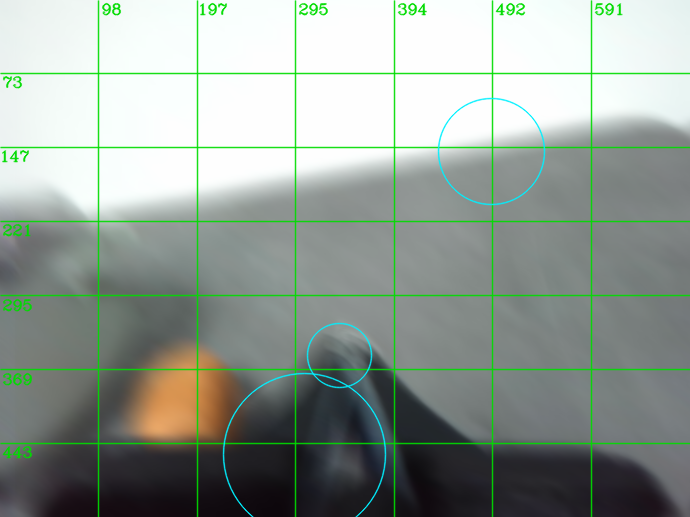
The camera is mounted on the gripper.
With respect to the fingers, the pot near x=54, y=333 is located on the left.
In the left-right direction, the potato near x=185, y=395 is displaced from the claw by 4.0 in to the left.
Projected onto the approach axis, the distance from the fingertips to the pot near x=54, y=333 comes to 6.7 in.
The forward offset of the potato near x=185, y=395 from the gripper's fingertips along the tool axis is 5.2 in.
